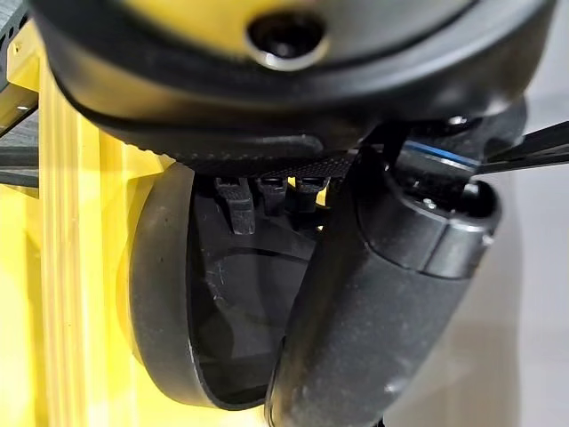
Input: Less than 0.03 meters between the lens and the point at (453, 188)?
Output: no
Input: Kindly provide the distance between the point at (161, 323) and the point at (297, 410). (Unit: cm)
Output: 7
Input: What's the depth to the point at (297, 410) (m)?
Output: 0.08
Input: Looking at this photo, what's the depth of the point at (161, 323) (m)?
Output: 0.11
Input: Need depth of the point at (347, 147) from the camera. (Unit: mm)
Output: 64
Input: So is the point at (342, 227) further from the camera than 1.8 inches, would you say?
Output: yes
